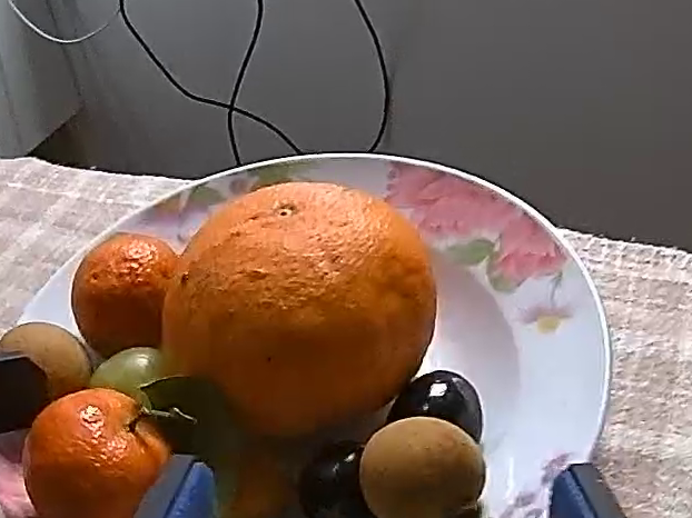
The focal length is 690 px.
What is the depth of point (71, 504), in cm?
13.8
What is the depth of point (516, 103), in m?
0.530
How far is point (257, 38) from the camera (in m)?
0.564
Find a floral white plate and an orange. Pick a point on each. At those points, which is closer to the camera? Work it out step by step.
Floral white plate: pixel (522, 321), depth ≈ 19.2 cm
Orange: pixel (305, 296), depth ≈ 15.3 cm
Comparison: 15.3 < 19.2
Closer to the camera: orange
